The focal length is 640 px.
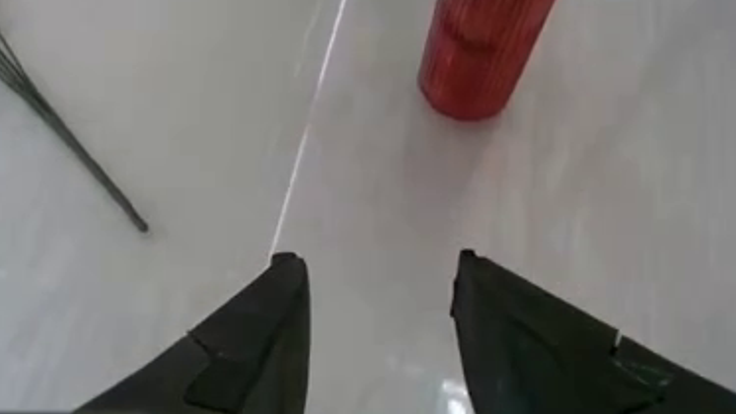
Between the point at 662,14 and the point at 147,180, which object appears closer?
the point at 147,180

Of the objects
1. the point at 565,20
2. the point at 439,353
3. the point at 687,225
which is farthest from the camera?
the point at 565,20

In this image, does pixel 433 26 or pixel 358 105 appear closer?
pixel 433 26

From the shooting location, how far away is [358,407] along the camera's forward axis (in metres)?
0.28

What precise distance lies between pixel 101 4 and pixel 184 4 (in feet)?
0.16

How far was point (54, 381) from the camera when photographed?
0.907ft

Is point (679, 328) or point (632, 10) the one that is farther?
point (632, 10)

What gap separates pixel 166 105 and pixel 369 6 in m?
0.13

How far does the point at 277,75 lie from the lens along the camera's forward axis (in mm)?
350

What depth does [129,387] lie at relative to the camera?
63 mm

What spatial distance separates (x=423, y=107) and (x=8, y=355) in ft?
0.78

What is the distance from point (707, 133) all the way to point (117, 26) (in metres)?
0.34

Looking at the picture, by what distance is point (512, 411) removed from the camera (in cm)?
8.5

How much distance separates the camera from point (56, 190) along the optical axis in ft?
1.02

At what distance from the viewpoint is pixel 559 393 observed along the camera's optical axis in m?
0.07

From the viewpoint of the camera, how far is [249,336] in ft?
0.25

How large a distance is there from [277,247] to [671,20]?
0.27 meters

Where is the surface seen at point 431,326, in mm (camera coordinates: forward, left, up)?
(300, -28, -54)

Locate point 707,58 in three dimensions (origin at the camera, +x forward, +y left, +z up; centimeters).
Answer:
(37.5, -19.5, 8.6)

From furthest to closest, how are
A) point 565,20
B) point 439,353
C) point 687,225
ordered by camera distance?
1. point 565,20
2. point 687,225
3. point 439,353

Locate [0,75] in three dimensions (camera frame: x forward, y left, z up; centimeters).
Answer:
(33.5, 20.2, 7.2)

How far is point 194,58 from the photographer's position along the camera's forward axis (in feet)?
1.15

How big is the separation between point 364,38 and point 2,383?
0.25 m
